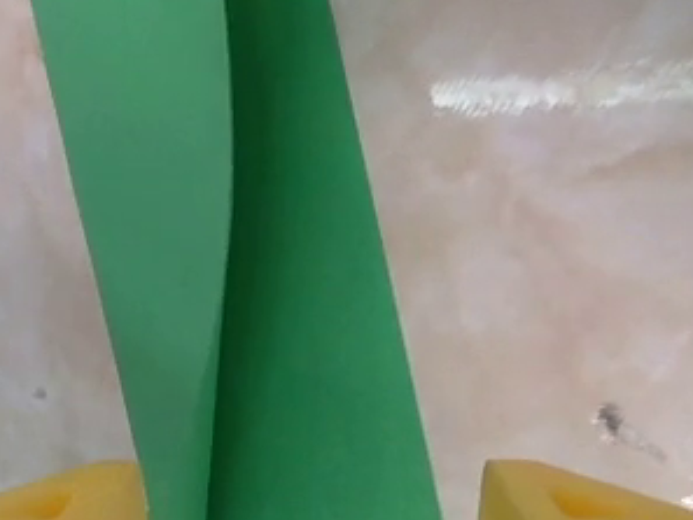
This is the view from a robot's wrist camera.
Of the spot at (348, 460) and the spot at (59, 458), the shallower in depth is the spot at (348, 460).
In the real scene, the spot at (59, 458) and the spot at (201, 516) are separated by 6.1 centimeters, point to point.
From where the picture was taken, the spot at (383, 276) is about 18.6 centimeters away.
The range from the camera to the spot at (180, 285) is 22.1 centimeters.
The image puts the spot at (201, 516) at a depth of 23.8 centimeters.
